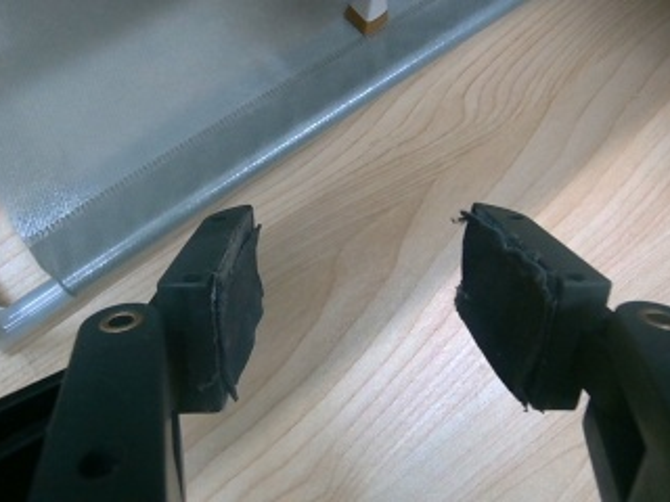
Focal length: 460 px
depth to point column 344, row 252 = 19.8 cm
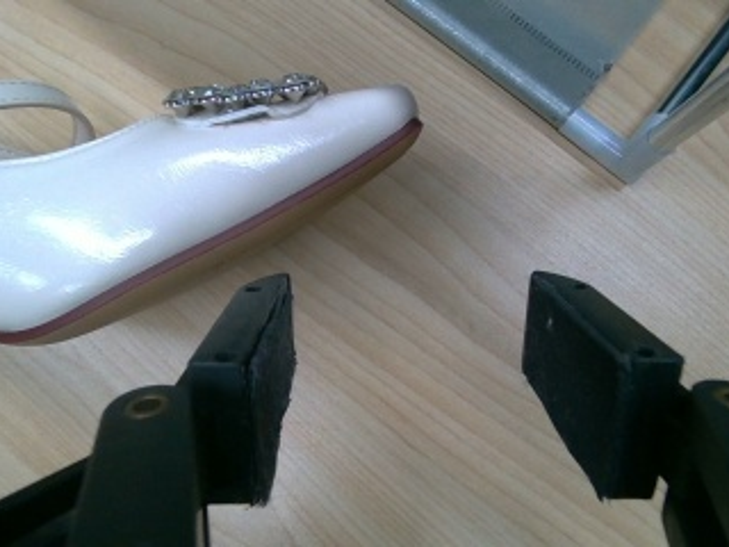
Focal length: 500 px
depth to point column 543, row 511 = 17.7 cm
